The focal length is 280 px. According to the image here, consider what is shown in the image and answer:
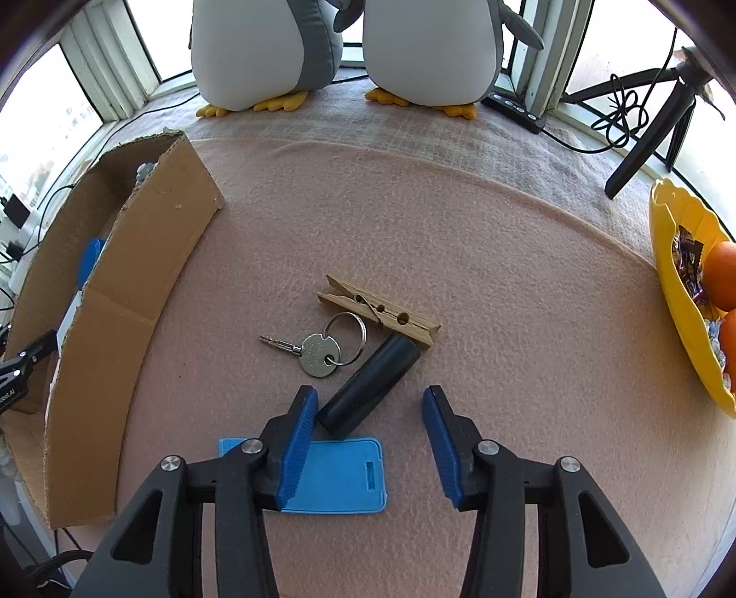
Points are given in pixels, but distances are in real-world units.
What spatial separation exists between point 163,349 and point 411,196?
18.0 centimetres

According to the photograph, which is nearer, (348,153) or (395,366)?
(395,366)

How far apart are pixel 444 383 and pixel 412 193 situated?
116 mm

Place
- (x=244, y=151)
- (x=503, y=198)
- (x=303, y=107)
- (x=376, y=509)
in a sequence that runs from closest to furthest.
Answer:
1. (x=376, y=509)
2. (x=503, y=198)
3. (x=244, y=151)
4. (x=303, y=107)

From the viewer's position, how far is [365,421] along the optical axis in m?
0.12

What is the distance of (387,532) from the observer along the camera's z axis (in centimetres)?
10.4

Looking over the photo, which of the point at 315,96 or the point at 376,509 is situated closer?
the point at 376,509

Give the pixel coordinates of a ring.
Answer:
(364, 335)

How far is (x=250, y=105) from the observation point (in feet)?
0.71

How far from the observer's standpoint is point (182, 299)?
14.8 cm

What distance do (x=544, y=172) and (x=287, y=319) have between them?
8.76 inches

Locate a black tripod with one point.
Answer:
[653, 129]

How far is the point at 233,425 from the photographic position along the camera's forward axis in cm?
12.4

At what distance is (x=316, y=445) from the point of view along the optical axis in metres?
0.12

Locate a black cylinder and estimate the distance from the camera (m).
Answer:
(369, 385), 0.115 m

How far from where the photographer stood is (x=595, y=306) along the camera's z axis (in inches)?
5.32

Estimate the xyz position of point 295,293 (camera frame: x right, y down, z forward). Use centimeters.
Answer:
(-3.9, -1.4, 14.5)

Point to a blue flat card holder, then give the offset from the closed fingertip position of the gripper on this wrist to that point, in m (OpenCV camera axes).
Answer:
(331, 479), offset (-0.018, 0.034, -0.018)

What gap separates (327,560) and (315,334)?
115 mm

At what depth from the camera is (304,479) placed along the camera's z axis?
11.1cm

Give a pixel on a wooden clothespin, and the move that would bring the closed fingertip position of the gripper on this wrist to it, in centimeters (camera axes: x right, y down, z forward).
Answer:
[380, 315], offset (0.4, -3.8, -0.2)

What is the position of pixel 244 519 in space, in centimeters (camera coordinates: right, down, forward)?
(-2.9, 4.6, 4.9)
